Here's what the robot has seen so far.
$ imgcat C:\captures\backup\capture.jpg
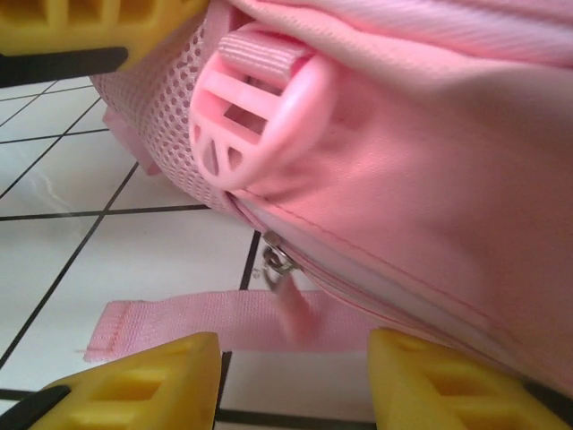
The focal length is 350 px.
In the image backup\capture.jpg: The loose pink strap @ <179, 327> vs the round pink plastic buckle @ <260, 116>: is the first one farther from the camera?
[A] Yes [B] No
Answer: A
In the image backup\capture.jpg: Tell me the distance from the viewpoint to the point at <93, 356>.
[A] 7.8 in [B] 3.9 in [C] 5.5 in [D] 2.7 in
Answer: C
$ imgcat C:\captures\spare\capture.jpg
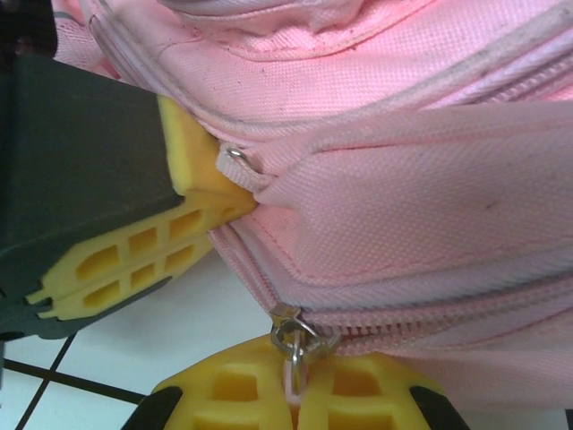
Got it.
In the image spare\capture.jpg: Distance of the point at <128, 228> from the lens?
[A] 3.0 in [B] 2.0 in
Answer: A
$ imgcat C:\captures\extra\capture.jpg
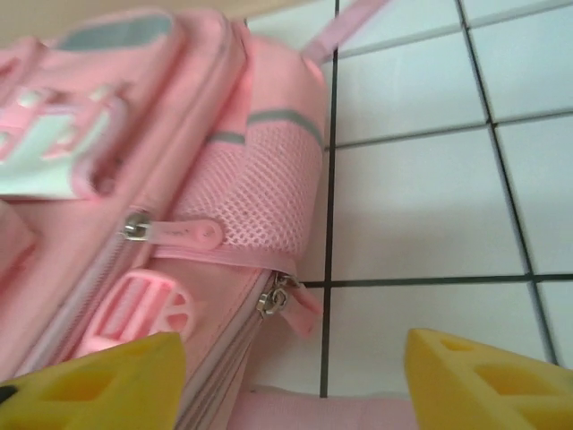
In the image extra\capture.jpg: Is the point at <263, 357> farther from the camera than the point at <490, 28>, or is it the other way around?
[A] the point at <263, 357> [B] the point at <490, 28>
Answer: B
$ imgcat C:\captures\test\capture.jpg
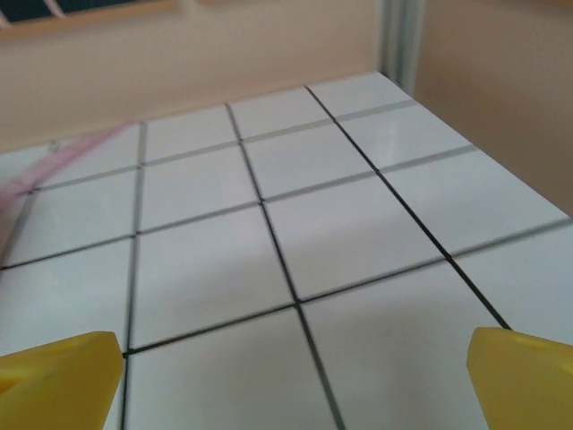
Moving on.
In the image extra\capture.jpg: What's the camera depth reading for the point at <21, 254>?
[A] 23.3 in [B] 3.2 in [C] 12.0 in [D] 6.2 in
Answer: D
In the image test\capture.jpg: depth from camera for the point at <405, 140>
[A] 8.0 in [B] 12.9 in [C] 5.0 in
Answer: B
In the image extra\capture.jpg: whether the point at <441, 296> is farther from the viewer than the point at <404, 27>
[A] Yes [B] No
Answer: B
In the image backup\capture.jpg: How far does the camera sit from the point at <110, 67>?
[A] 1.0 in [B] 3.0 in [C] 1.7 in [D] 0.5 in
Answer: B
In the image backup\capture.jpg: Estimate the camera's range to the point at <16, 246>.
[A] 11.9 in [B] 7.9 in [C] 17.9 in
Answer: B
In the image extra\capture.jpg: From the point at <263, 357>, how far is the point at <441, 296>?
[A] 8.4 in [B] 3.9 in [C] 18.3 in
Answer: B
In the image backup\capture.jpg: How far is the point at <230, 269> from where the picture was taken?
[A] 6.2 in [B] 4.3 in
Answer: A
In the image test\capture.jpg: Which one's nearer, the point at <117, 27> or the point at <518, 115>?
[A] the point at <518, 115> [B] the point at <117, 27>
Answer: A
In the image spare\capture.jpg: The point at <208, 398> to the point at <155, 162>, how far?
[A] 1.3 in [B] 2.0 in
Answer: B
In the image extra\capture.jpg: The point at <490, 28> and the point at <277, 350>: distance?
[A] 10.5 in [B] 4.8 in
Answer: A
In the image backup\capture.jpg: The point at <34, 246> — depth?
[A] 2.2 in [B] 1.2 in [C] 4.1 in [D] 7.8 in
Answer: D
